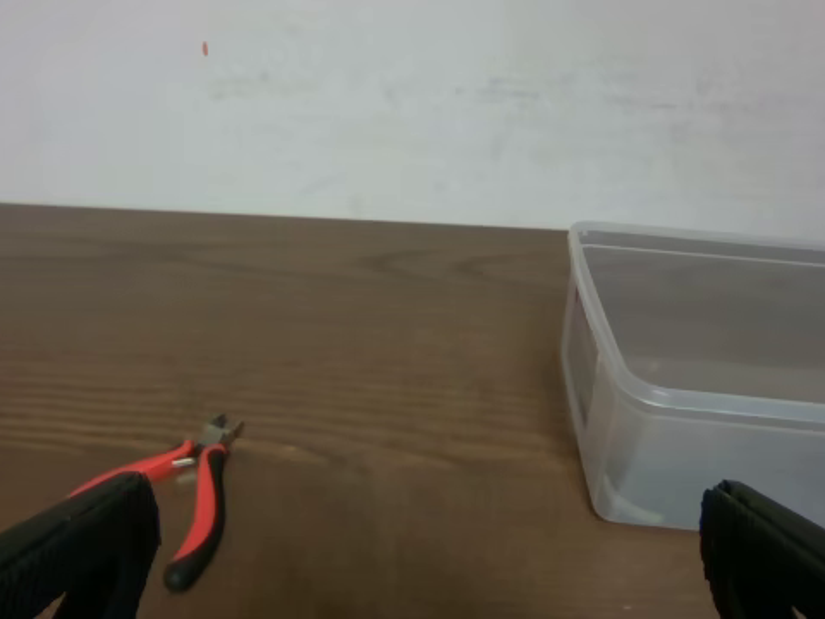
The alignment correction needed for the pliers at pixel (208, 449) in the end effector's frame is 124 millimetres to the left and 135 millimetres down.
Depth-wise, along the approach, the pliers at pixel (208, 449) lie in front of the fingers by 174 millimetres.
